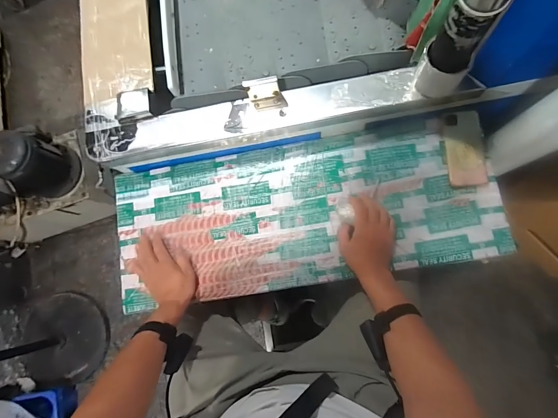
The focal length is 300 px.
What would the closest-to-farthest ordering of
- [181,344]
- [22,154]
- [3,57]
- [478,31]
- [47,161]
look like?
[478,31], [181,344], [22,154], [47,161], [3,57]

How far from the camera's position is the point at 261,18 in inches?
28.75

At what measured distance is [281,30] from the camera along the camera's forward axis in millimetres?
713

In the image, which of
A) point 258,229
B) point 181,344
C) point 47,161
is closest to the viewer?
point 181,344

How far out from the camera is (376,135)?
66.2 centimetres

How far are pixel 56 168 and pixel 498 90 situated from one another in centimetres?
148.2

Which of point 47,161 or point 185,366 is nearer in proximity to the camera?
point 185,366

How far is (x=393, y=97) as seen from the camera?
589 mm

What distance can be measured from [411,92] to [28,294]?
1.84 metres

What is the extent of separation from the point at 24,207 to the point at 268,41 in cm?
120.0

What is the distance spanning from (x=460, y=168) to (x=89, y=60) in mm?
850

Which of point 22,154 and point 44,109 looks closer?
point 22,154

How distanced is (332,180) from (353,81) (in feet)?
0.67

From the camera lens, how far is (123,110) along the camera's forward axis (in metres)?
0.66

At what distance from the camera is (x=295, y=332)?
117.3 cm

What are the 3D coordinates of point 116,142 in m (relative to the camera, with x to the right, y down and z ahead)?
(-0.341, -0.138, 0.665)

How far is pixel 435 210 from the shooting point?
2.001ft

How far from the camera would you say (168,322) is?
22.33 inches

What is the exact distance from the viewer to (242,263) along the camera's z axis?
2.158 feet

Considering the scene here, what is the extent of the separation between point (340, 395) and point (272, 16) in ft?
2.69

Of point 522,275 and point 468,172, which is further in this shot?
point 522,275

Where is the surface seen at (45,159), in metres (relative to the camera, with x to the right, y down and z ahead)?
(-0.872, -0.182, 1.200)

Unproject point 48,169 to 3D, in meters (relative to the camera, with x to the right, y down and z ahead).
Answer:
(-0.886, -0.150, 1.231)
